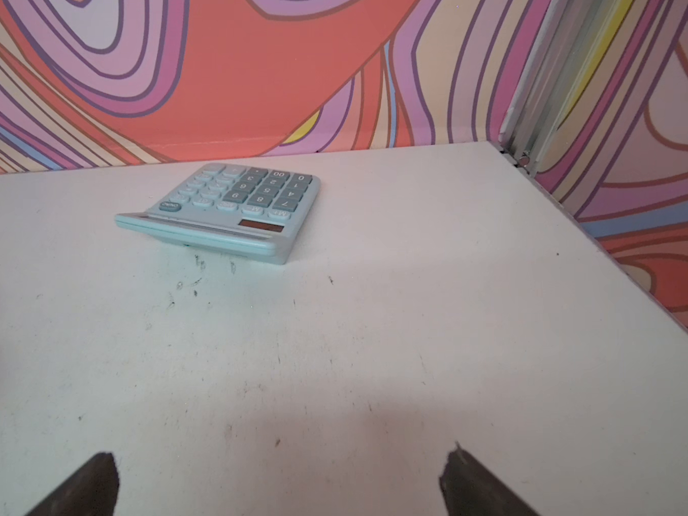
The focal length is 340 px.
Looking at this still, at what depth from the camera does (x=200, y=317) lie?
8.33 inches

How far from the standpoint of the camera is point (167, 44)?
332 millimetres

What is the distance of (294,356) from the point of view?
20.0cm

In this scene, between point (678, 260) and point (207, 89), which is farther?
point (207, 89)

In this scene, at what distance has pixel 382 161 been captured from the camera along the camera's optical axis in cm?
38.5

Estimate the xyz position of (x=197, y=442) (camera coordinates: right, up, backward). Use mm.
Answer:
(-74, -87, -158)

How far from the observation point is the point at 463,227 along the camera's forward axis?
310mm

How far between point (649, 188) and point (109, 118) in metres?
0.506

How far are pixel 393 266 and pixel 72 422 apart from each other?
0.221m

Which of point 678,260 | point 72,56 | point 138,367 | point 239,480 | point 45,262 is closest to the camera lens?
point 239,480

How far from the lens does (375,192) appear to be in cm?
33.9

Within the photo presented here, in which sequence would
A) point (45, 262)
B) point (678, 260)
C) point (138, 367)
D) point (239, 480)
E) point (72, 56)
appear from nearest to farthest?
point (239, 480), point (138, 367), point (45, 262), point (678, 260), point (72, 56)

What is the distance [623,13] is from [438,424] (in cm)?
34.6

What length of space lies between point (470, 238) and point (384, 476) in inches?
7.66

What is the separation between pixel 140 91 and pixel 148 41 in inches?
1.86

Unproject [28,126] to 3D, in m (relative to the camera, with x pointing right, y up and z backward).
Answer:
(-0.358, 0.141, -0.338)

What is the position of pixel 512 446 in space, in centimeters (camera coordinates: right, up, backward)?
(8.1, -8.7, -18.2)

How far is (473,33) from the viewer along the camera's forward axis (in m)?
0.393

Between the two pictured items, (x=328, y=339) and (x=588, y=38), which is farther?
(x=588, y=38)

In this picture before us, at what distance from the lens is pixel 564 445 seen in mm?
186

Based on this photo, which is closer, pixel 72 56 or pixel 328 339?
pixel 328 339

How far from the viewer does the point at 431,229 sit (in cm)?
30.4

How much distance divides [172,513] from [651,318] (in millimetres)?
304
